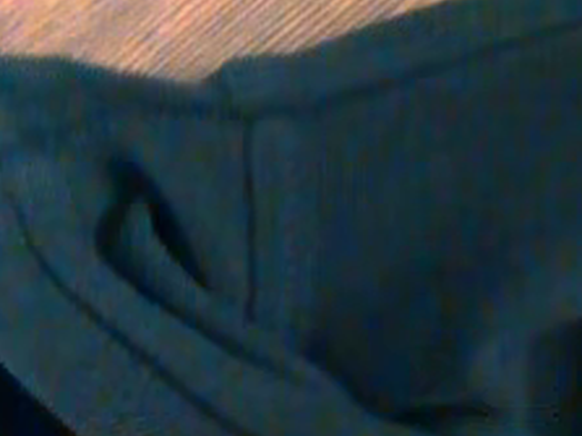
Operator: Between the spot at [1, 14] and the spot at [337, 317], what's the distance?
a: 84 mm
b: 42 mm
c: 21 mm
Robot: a
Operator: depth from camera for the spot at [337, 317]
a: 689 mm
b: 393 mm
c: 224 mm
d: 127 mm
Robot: d
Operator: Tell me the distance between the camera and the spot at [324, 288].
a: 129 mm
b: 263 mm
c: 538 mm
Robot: a
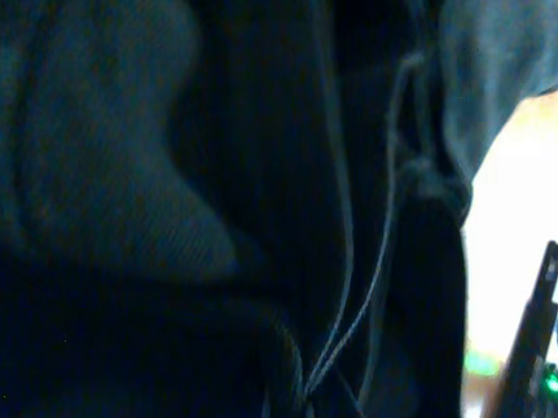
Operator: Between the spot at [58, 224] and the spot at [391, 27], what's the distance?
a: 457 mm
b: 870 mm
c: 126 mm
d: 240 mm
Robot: c
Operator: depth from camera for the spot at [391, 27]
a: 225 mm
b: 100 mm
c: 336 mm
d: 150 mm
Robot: d
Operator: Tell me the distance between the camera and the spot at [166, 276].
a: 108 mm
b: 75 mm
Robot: a
